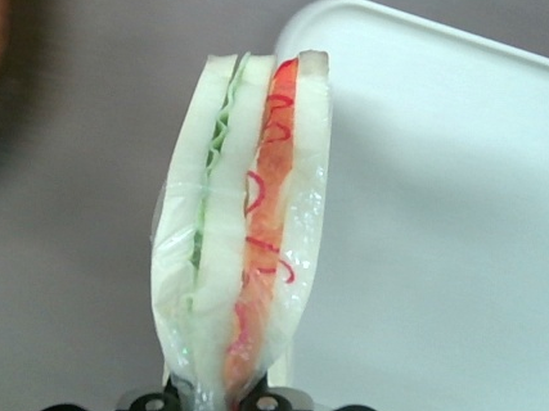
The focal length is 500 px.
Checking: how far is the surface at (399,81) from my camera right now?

10.5 inches

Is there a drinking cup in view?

No, there isn't.

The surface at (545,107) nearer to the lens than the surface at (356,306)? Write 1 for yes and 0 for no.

1

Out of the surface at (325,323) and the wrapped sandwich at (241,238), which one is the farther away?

the surface at (325,323)

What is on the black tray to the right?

The tray on the right is white, not black, and the part in view looks empty.

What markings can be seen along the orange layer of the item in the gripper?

There are thin, curved red squiggles along it.

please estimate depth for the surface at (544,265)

11.3 inches

